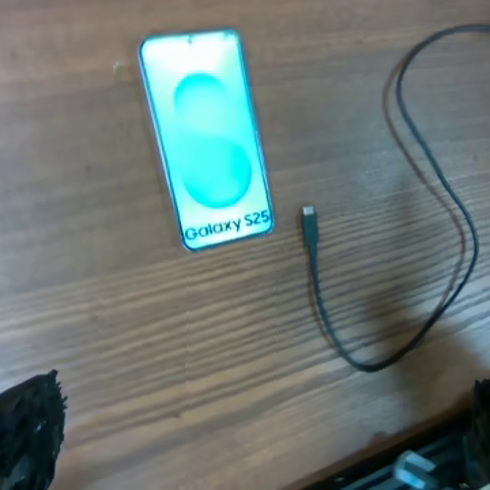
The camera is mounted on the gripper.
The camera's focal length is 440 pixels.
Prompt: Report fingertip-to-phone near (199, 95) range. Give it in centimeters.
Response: 25.7

